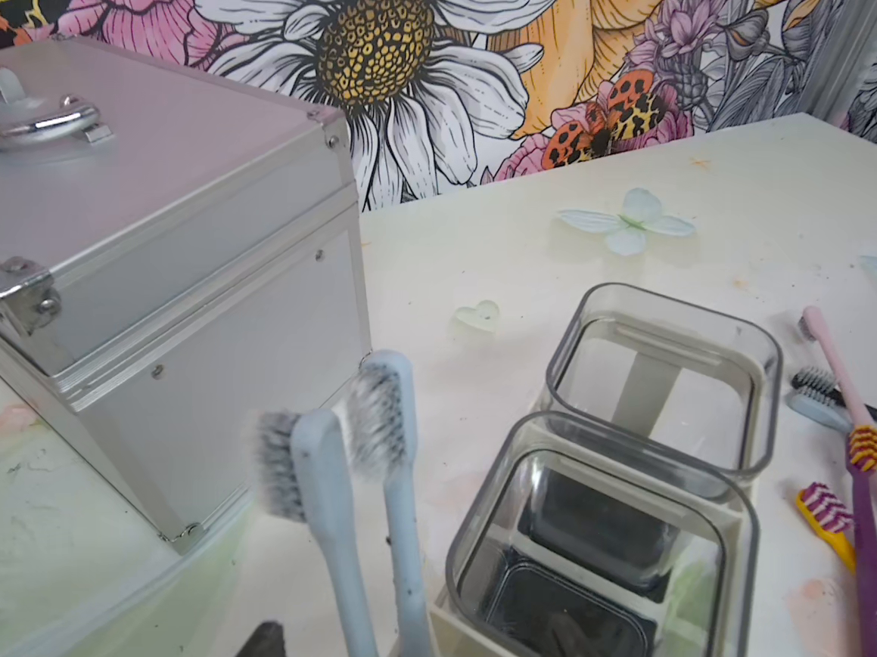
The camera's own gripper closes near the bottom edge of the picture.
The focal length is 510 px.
Is the silver metal case located at (139,259) on the left or right of the gripper as seen in the photo?
left

Does pointing the jaws straight at the silver metal case located at (139,259) require an upward or a downward shift in the gripper camera image?
up

Determine if the end effector, advanced 20 centimeters along its pointing direction, would still be short of the silver metal case located at (139,259).
No.

How far is it from the fingertips to the crossing yellow toothbrush located at (820,505) in cm?
26.2

